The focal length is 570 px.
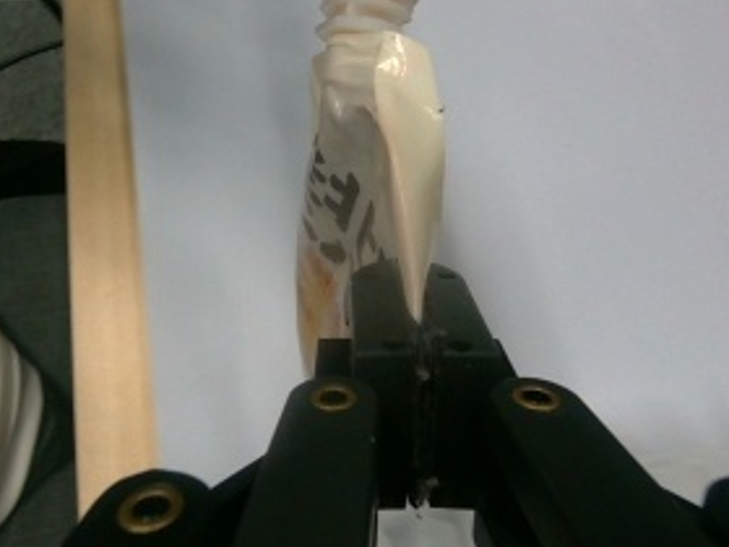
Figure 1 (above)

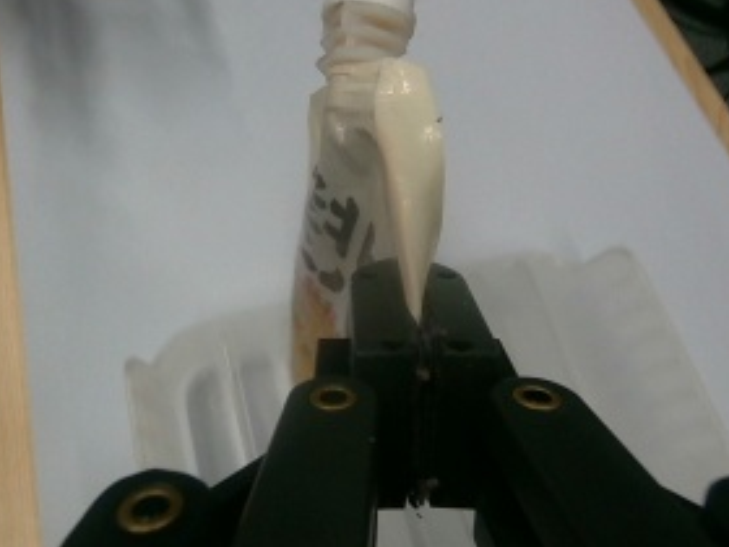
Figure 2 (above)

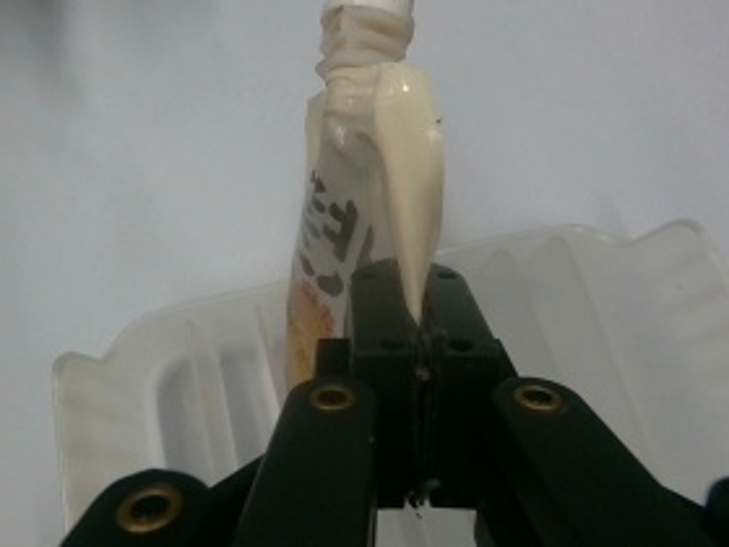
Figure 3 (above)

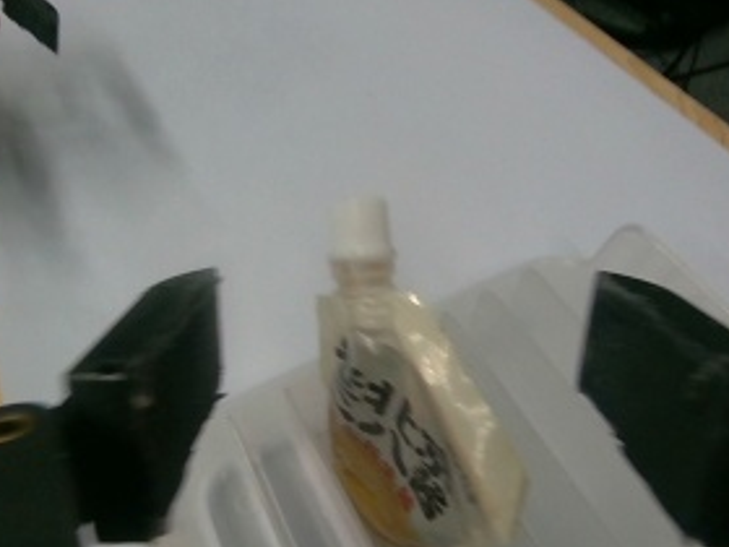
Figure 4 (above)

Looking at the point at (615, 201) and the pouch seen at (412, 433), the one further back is the point at (615, 201).
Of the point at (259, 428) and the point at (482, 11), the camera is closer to the point at (259, 428).
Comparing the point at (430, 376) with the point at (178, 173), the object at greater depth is the point at (178, 173).
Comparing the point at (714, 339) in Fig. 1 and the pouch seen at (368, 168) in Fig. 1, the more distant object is the point at (714, 339) in Fig. 1.
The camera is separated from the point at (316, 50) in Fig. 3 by three hundred forty millimetres.
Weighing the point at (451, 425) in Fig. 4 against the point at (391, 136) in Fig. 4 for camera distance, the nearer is the point at (451, 425) in Fig. 4.
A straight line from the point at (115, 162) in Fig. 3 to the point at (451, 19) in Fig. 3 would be two hundred twenty-three millimetres long.
